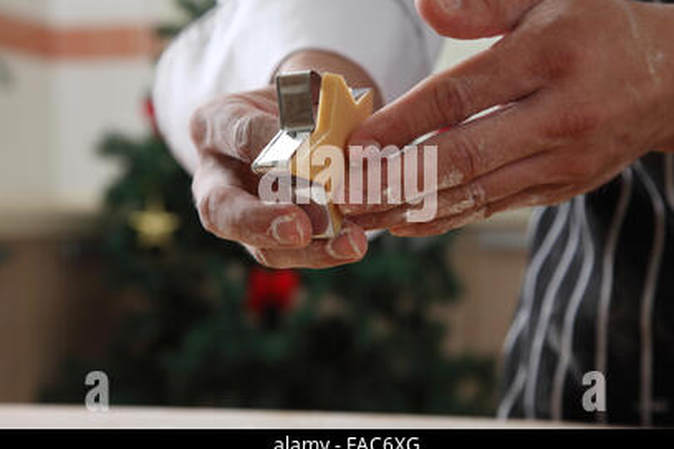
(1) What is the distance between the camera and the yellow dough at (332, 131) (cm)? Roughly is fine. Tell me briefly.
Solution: 50 cm, roughly.
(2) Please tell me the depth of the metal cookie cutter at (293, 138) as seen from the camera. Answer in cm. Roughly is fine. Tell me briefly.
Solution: The depth is 49 cm.
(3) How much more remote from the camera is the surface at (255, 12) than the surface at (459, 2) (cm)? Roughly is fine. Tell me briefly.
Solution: Depth difference is 19 cm.
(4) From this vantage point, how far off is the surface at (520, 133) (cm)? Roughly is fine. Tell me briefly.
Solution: That's 51 cm.
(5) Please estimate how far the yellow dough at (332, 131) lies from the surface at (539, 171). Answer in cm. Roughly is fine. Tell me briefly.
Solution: Just about 9 cm.
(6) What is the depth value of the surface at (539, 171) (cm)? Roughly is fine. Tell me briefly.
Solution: Estimated at 53 cm.
